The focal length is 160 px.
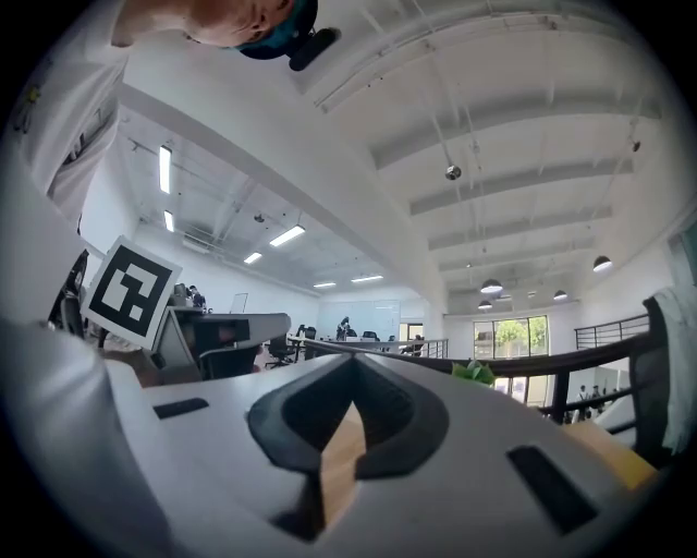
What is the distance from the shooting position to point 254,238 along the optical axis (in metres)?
4.993

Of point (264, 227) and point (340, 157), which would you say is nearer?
point (340, 157)

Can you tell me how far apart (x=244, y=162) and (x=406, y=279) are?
9.695 ft

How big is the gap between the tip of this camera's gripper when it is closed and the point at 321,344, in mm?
1210

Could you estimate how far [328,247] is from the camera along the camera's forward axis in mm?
5334

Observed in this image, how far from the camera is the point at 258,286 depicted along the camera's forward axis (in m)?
6.095

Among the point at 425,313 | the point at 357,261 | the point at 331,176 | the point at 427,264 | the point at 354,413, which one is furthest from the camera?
the point at 357,261

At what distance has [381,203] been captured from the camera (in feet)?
7.794

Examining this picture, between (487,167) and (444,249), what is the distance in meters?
2.662

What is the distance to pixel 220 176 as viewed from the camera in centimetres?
244.0

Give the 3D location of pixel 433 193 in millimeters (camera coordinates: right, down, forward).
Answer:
(1618, -1643, 2883)

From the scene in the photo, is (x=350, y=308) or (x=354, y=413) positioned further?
(x=350, y=308)

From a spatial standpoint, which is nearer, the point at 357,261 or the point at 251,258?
the point at 251,258

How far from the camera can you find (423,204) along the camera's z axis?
3170 millimetres

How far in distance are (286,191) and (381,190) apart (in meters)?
1.744

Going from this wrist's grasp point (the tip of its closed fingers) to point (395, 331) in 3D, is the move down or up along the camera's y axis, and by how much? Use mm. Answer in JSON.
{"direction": "down", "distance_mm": 1915}

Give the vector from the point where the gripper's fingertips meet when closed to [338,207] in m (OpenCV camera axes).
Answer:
(-0.136, -0.728, 1.444)

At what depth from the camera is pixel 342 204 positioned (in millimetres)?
1607

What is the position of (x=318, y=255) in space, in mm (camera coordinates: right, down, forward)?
(-1254, -750, 5945)

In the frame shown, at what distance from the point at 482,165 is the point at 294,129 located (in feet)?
9.419

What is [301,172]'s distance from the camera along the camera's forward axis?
3.981 ft

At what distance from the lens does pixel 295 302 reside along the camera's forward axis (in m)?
7.027

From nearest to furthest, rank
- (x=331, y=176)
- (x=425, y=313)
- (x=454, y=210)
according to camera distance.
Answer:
(x=331, y=176)
(x=454, y=210)
(x=425, y=313)

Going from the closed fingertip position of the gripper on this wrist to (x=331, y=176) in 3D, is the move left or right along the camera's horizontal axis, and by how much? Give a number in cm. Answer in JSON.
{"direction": "left", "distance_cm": 20.7}

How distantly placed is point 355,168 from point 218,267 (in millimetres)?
5989

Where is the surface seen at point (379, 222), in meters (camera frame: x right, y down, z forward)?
(0.377, -0.744, 2.226)

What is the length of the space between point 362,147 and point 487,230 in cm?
367.6
